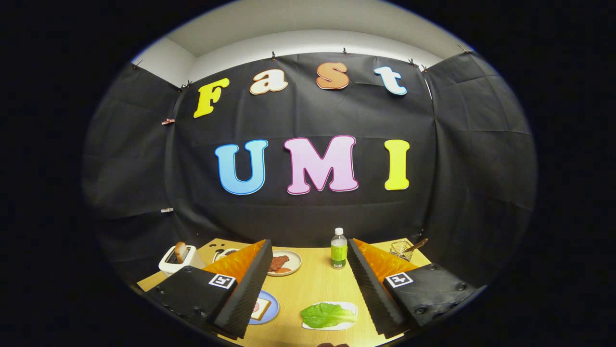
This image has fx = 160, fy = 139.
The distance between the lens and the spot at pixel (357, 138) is 74.6 centimetres.
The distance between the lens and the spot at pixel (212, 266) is 8.0 centimetres.
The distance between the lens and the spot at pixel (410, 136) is 73.6 centimetres.
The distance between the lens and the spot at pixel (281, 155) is 76.3 centimetres.
